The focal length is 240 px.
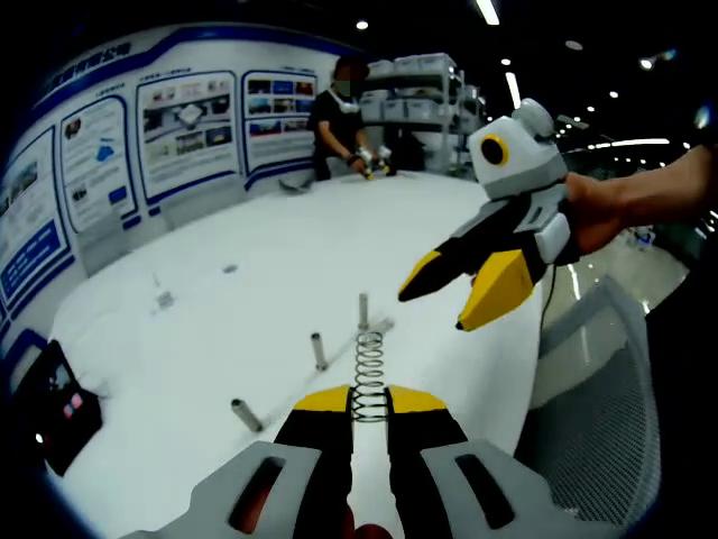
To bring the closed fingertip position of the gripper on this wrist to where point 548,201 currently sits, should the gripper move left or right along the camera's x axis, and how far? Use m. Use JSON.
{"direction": "right", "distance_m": 0.123}

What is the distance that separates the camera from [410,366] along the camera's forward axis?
279 mm

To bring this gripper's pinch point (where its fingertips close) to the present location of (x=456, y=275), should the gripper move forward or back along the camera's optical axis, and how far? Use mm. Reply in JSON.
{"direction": "forward", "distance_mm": 80}

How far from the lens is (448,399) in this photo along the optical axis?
23.5 cm

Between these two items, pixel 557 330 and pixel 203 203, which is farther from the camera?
pixel 203 203

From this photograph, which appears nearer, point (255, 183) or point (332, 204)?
point (332, 204)

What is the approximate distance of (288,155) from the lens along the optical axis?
226.3 centimetres

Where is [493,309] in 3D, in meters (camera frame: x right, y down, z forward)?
(0.068, 0.018, 0.110)

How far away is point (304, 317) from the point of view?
1.175 ft

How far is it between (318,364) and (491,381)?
0.219 meters

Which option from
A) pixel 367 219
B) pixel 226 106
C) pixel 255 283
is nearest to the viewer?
pixel 255 283

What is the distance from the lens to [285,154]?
2.218m

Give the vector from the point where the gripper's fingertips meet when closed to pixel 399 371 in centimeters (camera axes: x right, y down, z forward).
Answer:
(4.2, 5.9, 15.9)

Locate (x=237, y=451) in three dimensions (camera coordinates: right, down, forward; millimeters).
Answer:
(-131, 185, 172)

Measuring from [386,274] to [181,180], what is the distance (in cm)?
202.1

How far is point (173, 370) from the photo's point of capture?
24.5cm

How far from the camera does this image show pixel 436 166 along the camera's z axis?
215.6cm

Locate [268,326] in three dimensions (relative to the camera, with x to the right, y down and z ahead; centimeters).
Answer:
(-14.4, 7.8, 33.9)

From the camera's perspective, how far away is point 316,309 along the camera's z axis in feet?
1.225

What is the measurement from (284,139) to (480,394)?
8.659 feet

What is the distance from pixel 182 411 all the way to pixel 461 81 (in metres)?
3.168

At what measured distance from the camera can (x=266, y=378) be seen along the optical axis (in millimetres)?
259

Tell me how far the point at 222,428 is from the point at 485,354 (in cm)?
34.5

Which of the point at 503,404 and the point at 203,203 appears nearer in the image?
the point at 503,404

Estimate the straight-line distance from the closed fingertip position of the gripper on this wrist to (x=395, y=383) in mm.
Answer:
163

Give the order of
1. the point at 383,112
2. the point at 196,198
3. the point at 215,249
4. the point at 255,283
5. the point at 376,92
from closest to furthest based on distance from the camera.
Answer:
the point at 255,283, the point at 215,249, the point at 196,198, the point at 383,112, the point at 376,92

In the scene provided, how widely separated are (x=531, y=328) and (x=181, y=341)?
573 millimetres
